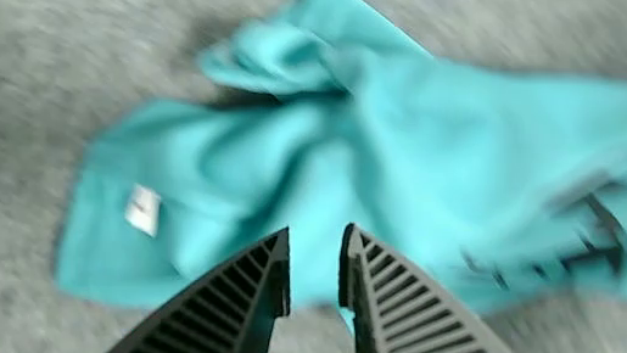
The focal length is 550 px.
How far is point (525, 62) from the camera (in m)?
0.242
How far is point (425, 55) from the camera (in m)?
0.234
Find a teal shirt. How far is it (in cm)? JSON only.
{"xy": [520, 186], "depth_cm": 21.4}
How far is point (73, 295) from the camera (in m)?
0.224
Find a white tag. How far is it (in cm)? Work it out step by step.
Pixel: (141, 214)
Edge pixels: (139, 228), (151, 190)
Apparent size = √((151 - 139)² + (228 - 190)²) = 40 px
Physical size ≈ 1.6 cm
Distance from the camera = focal length × physical size / apparent size = 550 × 1.6 / 40 = 22.0 cm
